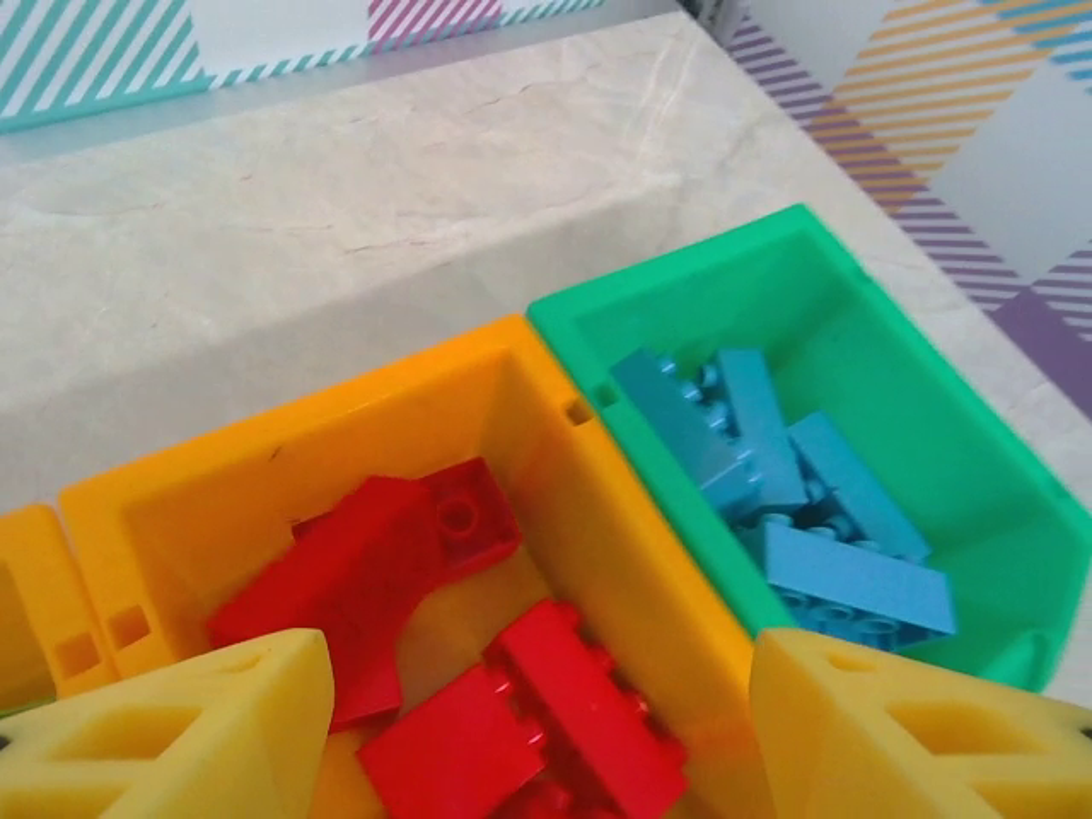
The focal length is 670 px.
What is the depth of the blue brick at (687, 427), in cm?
22.4
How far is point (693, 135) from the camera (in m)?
0.37
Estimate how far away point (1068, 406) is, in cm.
33.5
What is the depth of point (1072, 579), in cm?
20.4
